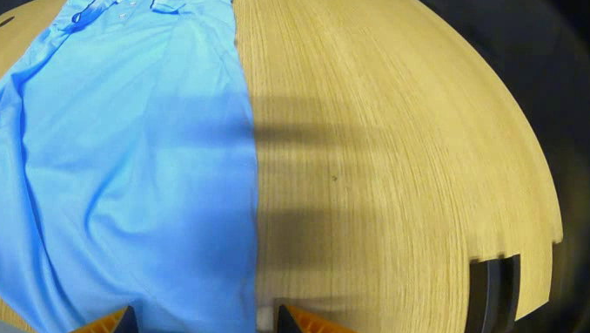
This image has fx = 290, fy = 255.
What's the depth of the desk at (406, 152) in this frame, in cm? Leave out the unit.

20.4

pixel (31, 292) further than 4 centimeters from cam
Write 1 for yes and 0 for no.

1

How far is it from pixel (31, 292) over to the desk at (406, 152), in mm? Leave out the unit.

280

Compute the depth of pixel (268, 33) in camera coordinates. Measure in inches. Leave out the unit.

10.4

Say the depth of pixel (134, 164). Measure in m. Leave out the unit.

0.154

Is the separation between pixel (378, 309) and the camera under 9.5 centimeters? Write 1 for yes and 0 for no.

0

